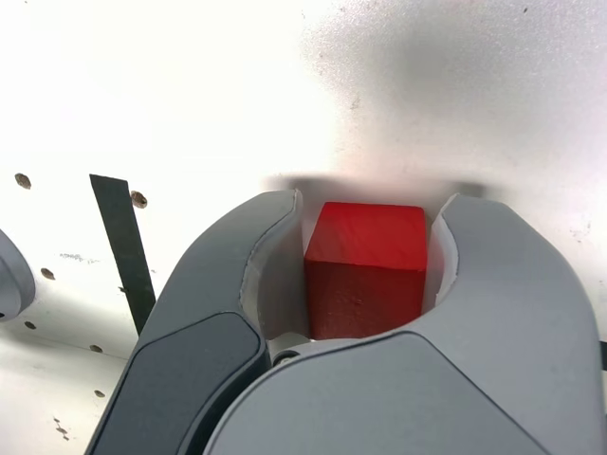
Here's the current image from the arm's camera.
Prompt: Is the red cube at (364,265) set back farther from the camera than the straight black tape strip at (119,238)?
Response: no

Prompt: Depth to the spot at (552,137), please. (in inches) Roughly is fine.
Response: ~5 in

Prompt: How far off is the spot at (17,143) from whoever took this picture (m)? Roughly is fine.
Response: ~0.17 m

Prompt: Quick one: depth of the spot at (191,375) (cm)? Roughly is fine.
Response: ~6 cm

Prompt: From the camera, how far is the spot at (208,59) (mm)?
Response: ~132 mm

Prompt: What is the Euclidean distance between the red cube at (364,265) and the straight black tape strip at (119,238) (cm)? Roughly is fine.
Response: ~14 cm

